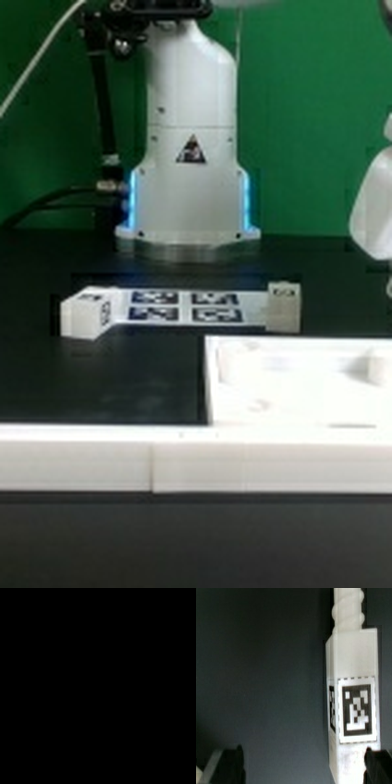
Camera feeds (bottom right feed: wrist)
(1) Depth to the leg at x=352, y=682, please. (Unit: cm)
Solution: ~10.5 centimeters
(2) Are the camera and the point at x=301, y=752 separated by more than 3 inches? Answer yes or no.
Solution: yes
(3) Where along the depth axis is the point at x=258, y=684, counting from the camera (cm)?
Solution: ~13.7 centimeters
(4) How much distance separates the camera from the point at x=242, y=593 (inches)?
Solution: ~5.4 inches
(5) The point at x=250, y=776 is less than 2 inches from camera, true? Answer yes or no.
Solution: no
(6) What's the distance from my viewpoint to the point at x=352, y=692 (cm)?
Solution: ~10.5 centimeters
